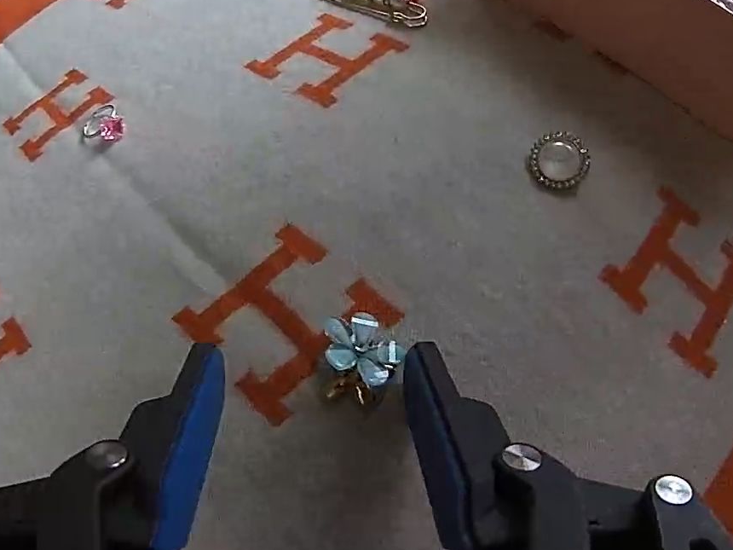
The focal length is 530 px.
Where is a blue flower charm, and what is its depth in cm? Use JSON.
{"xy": [359, 353], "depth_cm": 12.6}
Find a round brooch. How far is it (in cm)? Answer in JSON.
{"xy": [557, 160], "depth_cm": 15.3}
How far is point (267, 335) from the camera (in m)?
0.14
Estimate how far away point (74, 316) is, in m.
0.15
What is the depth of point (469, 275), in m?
0.14
